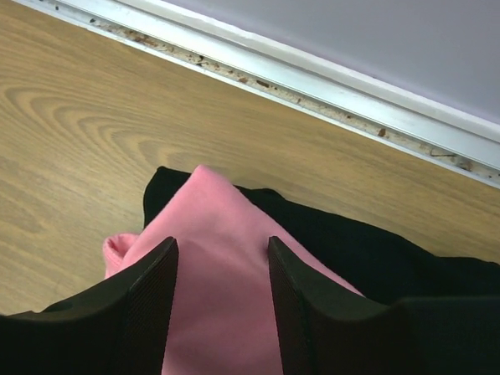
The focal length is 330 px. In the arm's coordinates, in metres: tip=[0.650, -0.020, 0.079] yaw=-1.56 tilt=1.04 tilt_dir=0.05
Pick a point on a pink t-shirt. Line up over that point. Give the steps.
Pink t-shirt: at (221, 351)
Going straight down, the gripper lands at: (222, 244)
Offset right in the picture ≈ -0.002 m
Offset up in the picture ≈ -0.048 m
Picture right, in the arm's axes = (cos(yaw), sin(yaw)) = (cos(-1.56), sin(-1.56)) = (0.011, -1.000)
Picture up, in the arm's axes = (-sin(yaw), cos(yaw)) = (1.000, 0.011)
Move = offset right × picture right + offset up × picture up = -0.002 × (0.011, -1.000) + (-0.048) × (1.000, 0.011) = (-0.048, 0.001) m
Target = tip + move = (0.650, -0.020) + (-0.048, 0.001) = (0.602, -0.019) m
Length of the move = √((-0.048)² + 0.001²) = 0.048 m
Lined up already (within 0.02 m)? 0.048 ≥ 0.02, so no
